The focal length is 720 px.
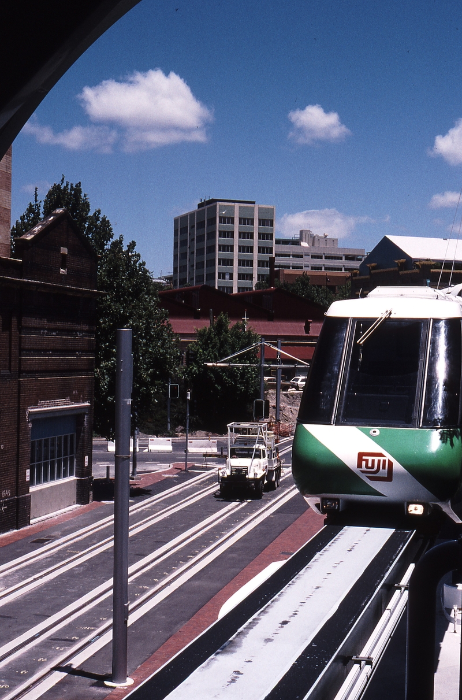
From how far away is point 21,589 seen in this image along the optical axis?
24344 mm

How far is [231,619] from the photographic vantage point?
1312cm

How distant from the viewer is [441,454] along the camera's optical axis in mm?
9383

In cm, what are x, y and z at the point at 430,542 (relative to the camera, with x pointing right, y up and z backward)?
(360, -346, -1298)

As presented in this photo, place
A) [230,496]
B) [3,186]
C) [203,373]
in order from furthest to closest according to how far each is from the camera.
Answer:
[203,373] > [230,496] > [3,186]

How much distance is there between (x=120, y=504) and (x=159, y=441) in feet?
132

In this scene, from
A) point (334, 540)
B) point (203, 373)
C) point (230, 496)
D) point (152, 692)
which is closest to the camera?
point (152, 692)

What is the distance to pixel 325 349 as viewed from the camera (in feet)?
35.1

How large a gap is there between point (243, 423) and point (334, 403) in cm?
3481

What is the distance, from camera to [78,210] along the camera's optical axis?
72688 mm

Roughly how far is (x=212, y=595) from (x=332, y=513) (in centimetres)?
1537

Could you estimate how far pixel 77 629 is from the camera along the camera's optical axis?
21.0m

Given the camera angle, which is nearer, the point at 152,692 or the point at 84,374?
the point at 152,692

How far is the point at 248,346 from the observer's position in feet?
230

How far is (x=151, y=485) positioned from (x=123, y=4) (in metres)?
42.1

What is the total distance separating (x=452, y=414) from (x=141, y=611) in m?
15.9

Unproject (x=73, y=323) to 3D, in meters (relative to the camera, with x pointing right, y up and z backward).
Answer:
(-7.70, 1.30, -35.22)

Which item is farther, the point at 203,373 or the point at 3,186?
the point at 203,373

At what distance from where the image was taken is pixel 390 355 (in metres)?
10.4

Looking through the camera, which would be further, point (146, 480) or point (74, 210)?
point (74, 210)

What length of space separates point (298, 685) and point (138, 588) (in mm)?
15479

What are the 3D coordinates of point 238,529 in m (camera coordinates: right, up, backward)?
(0.33, -8.16, -32.72)

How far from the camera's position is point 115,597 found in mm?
17672
